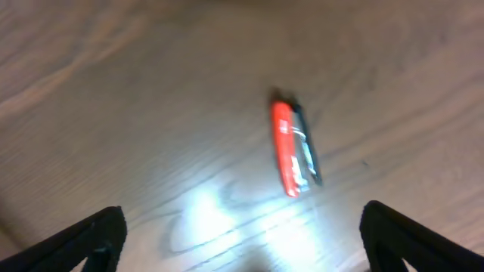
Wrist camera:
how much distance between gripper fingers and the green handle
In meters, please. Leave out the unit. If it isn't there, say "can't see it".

can't see it

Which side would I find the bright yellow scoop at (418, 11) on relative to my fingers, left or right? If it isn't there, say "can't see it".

can't see it

Give the pixel coordinates of the red marker. If it isn't there, say "can't see it".

(286, 151)

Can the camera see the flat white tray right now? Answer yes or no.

no

